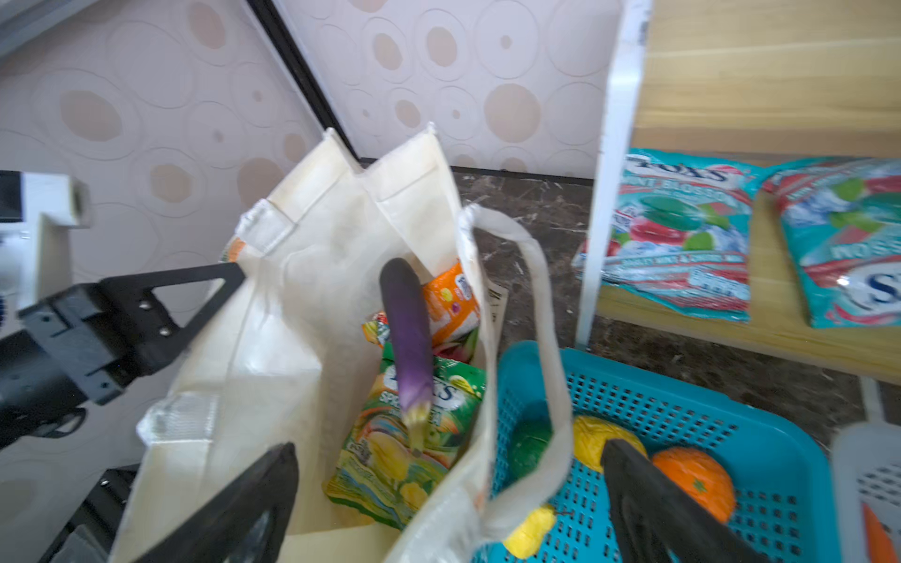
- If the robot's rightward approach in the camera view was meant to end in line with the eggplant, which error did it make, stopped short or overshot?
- Overshot
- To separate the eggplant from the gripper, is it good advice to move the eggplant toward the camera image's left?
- Yes
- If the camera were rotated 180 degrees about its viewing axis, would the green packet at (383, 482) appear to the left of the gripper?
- No
